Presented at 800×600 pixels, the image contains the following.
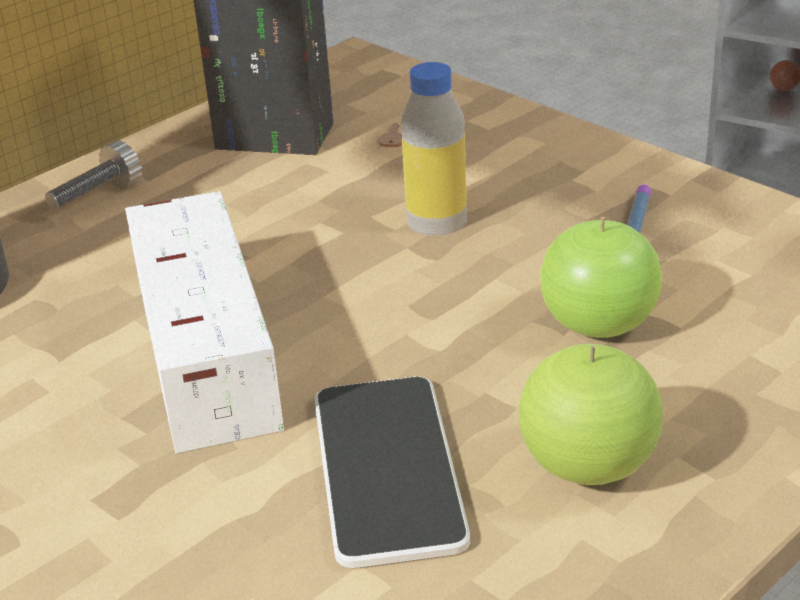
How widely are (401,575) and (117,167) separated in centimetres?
50.0

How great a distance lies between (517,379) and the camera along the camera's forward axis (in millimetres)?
883

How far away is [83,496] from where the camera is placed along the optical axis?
811mm

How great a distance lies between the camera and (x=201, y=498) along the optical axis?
2.638 feet

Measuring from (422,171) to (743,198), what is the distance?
0.255 metres

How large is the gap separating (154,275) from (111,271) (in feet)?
0.463

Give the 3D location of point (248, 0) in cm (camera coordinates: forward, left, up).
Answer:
(108.3, 12.0, 23.8)

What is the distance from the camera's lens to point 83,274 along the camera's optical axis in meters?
1.015

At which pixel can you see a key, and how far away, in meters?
(391, 137), 1.166 meters

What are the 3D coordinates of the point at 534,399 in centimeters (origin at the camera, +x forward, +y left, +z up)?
(77.0, -7.6, -5.6)

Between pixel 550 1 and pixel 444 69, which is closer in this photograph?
pixel 444 69

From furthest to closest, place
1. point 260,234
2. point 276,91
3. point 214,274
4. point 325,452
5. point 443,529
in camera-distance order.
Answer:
point 276,91 > point 260,234 > point 214,274 > point 325,452 > point 443,529

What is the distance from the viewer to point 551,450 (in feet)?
2.504

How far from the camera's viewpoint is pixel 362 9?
3.138 meters

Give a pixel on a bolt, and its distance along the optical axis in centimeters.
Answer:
[110, 170], 110.2 centimeters

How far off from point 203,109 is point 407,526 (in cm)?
58.9

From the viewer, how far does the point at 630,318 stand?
882mm

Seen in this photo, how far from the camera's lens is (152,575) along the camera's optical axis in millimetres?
754

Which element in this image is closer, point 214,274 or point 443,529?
point 443,529
